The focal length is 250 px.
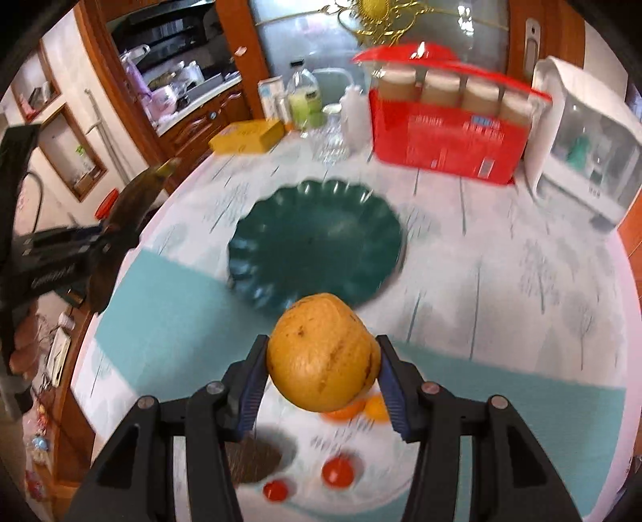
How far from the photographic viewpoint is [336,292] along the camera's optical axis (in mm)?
297

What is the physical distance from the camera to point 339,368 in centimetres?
8.6

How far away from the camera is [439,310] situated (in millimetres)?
272

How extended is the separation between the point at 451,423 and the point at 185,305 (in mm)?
372

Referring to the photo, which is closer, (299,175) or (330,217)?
(330,217)

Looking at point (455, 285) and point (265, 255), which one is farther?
point (265, 255)

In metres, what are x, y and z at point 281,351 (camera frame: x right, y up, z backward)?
(-0.016, -0.030, -0.094)

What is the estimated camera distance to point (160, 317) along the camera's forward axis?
32.9cm

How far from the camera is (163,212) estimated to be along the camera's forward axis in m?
0.480

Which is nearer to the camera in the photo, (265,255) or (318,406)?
(318,406)

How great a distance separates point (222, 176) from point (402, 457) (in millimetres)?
605

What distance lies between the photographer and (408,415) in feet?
0.208

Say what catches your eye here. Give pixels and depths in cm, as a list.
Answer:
- brown avocado [252, 461]: 17.5 cm
- yellow-orange citrus fruit [323, 357]: 8.7 cm
- green plate [316, 245]: 34.1 cm

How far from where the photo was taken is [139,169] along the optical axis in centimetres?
107.1

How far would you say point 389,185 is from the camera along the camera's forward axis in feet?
1.299

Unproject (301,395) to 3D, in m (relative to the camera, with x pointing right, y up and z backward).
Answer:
(-0.008, -0.046, -0.087)

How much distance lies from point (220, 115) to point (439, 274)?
5.555 ft

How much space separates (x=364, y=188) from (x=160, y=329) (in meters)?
0.388
